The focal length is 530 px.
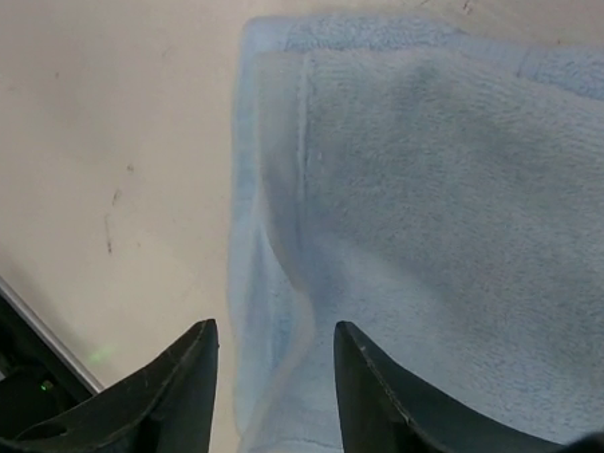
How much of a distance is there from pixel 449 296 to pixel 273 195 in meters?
0.07

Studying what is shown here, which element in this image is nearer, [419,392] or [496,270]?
[419,392]

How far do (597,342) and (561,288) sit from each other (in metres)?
0.02

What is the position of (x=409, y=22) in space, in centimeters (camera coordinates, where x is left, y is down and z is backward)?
(-3.1, -5.9, -15.8)

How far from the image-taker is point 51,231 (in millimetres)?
310

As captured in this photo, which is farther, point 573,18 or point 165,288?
point 165,288

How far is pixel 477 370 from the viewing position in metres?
0.17

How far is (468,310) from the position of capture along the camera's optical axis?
0.555 feet

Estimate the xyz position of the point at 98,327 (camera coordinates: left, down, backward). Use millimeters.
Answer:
(127, 63, -320)

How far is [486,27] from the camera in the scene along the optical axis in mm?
149

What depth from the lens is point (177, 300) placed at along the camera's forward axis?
0.27m

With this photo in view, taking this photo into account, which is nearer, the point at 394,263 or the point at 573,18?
the point at 573,18

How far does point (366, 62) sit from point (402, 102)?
1.6 centimetres

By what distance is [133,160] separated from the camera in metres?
0.25

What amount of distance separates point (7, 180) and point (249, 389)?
0.20 metres

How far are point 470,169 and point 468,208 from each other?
0.039 ft

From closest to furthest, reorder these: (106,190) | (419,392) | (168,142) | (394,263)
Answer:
(419,392) → (394,263) → (168,142) → (106,190)

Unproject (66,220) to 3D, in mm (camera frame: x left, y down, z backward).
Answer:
(135, -3, -297)

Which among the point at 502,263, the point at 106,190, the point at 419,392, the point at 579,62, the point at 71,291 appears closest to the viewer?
the point at 419,392

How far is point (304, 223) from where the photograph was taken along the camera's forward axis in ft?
0.63

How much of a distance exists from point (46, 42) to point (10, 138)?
3.01 inches

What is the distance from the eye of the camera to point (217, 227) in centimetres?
23.1

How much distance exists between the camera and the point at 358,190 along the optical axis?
0.574 feet
